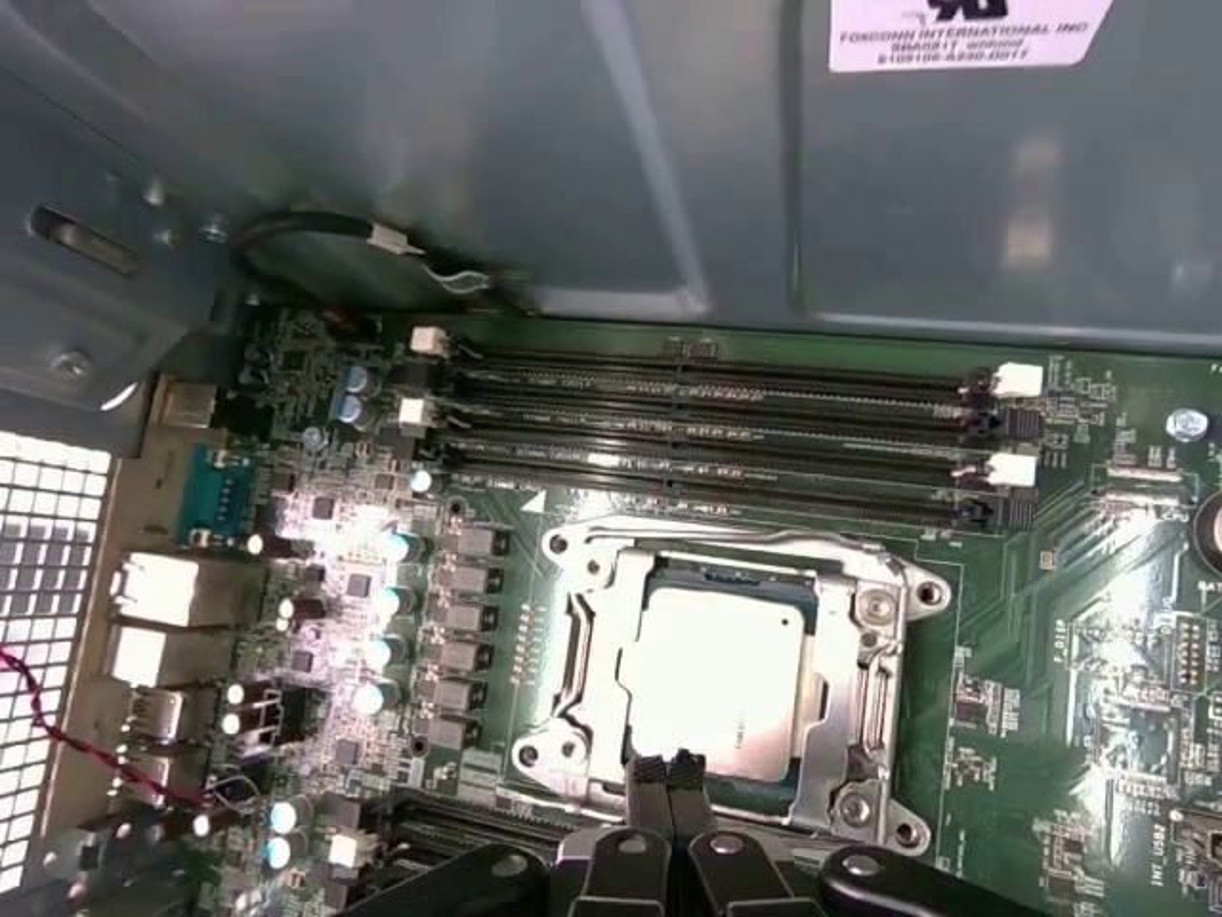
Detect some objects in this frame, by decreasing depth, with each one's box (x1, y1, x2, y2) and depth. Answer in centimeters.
1. black cable: [229, 210, 491, 300], 20.0 cm
2. green computer motherboard: [200, 313, 1222, 917], 17.1 cm
3. grey metal computer case: [0, 0, 1222, 451], 13.0 cm

